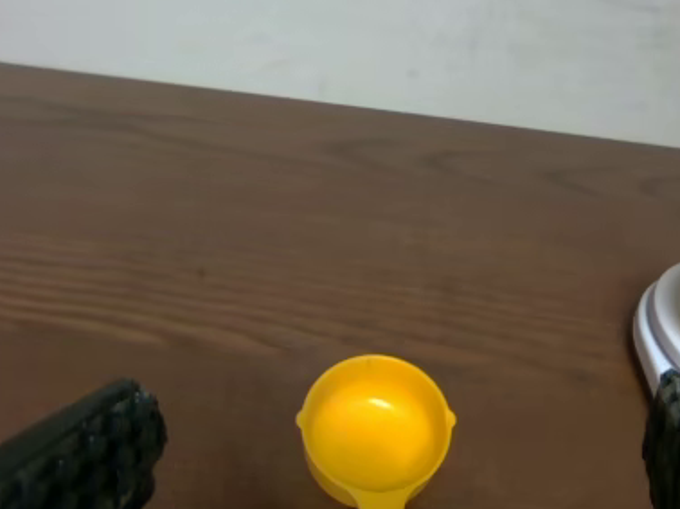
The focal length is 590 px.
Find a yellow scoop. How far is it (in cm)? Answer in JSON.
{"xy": [375, 418], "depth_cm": 27.3}
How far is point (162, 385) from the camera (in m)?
0.286
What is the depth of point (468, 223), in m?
0.446
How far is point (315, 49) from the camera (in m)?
0.577
